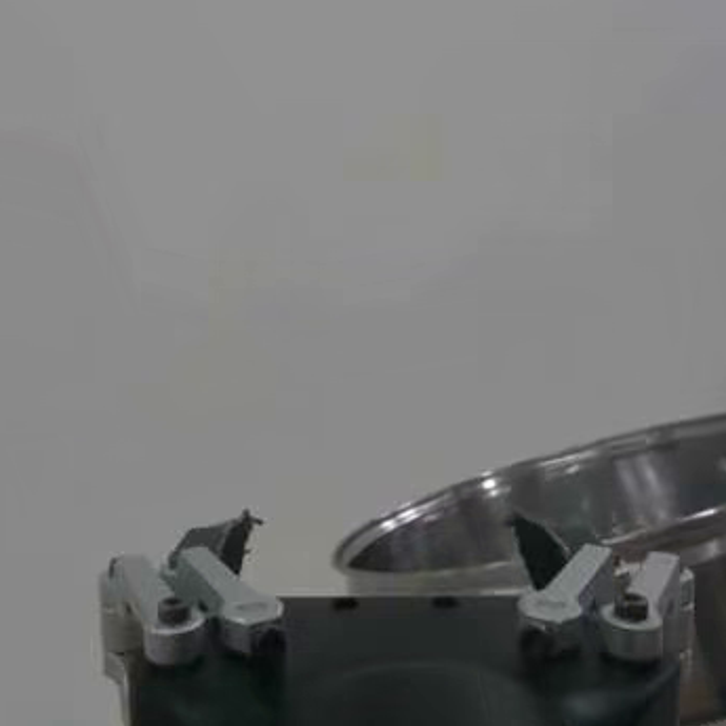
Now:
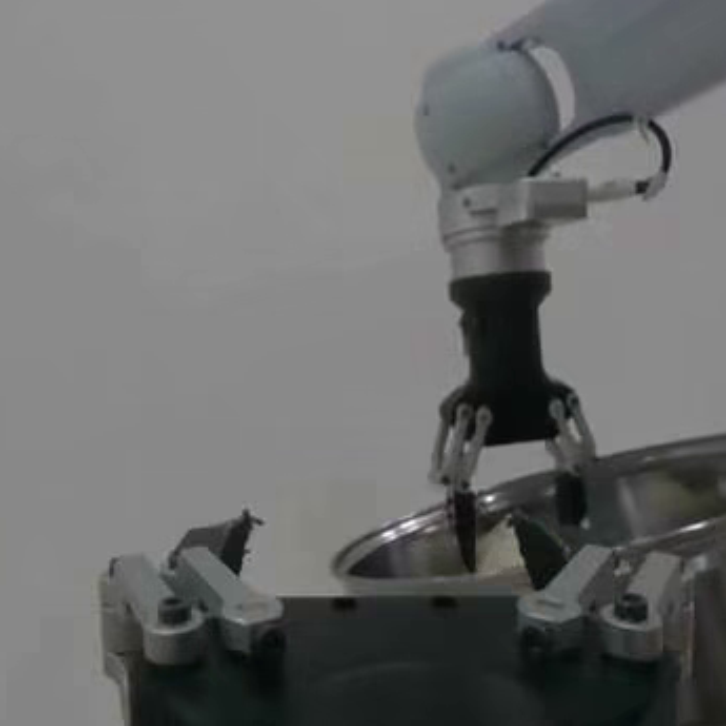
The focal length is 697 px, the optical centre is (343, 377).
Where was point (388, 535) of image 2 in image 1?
[388, 525]
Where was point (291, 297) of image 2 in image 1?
[275, 287]
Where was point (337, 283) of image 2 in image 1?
[322, 271]
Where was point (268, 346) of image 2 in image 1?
[253, 337]
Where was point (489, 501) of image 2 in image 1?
[489, 487]
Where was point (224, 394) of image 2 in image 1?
[209, 387]
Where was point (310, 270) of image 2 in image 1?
[294, 259]
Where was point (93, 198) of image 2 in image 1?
[70, 188]
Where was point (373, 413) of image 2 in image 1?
[361, 403]
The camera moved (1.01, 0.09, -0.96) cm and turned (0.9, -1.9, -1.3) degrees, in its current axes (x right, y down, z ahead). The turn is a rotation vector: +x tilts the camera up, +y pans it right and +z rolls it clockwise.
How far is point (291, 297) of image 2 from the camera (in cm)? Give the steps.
Match in image 1: (275, 287)
Lens distortion: small
Without the rotation = (275, 287) rotated by (-0.9, 1.9, 1.3) degrees = (300, 297)
Shift in x = 300 - 291 = 9 px, too small to triangulate
Depth ~ 71.4 cm
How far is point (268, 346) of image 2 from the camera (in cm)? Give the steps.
Match in image 1: (253, 337)
Lens distortion: small
Without the rotation = (253, 337) rotated by (-0.9, 1.9, 1.3) degrees = (277, 346)
Shift in x = 277 - 268 = 9 px, too small to triangulate
Depth ~ 70.3 cm
